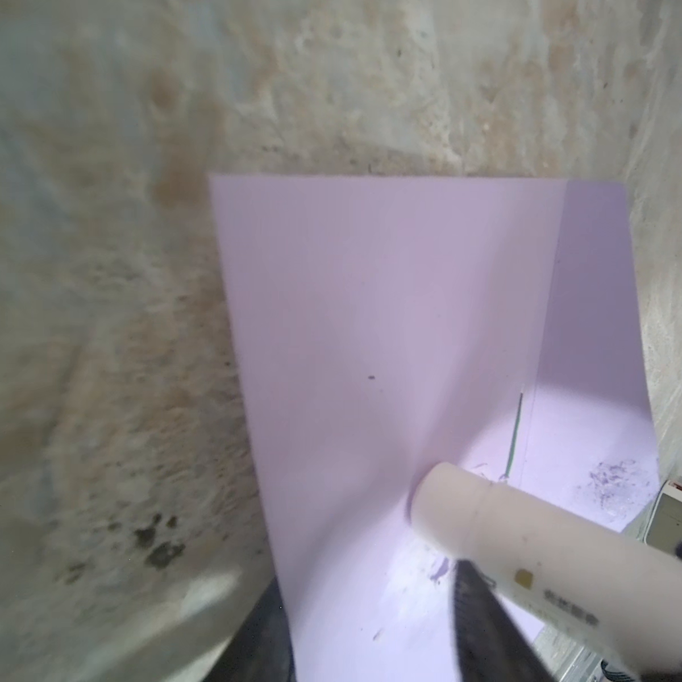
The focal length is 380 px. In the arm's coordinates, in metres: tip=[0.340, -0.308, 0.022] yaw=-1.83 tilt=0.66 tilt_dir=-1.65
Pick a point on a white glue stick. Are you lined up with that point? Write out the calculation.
White glue stick: pixel (531, 549)
Where the gripper would land if lowered straight down: (349, 554)
Gap right in the image ~ 0.026 m
Gap up in the image ~ 0.013 m
Image right, in the arm's axes = (cos(yaw), sin(yaw)) = (cos(-1.83), sin(-1.83)) = (-0.256, -0.967)
Image up, in the arm's axes = (-sin(yaw), cos(yaw)) = (0.967, -0.256)
Move = gap right * image right + gap up * image up = 0.026 * (-0.256, -0.967) + 0.013 * (0.967, -0.256) = (0.006, -0.028) m
Goal = tip + move = (0.340, -0.308) + (0.006, -0.028) = (0.346, -0.336) m
Length of the move = sqrt(0.006**2 + (-0.028)**2) = 0.029 m
Lined up (within 0.02 m)? 0.029 >= 0.02, so no
